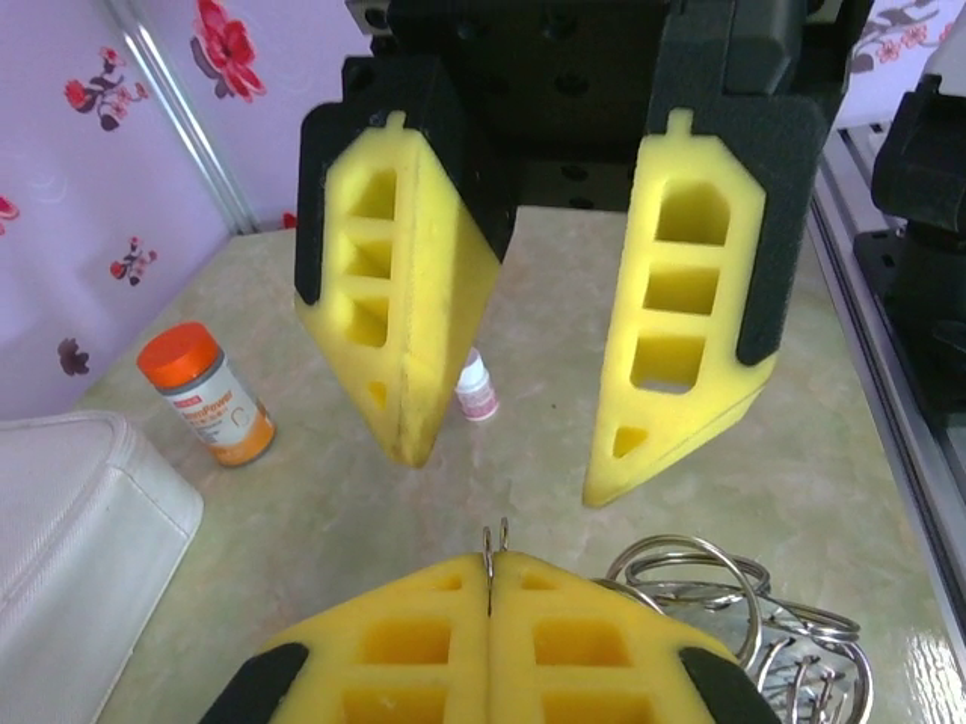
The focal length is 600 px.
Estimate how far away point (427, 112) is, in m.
0.11
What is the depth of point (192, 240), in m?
0.79
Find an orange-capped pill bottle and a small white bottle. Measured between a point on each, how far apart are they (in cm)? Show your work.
Orange-capped pill bottle: pixel (183, 361), depth ≈ 40.1 cm
Small white bottle: pixel (474, 388), depth ≈ 41.8 cm
Difference across the image ≈ 19.9 cm
Depth difference = 41.8 - 40.1 = 1.7 cm
Distance = sqrt(difference across the image^2 + depth difference^2) = sqrt(19.9^2 + 1.7^2) = 20.0 cm
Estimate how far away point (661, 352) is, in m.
0.10
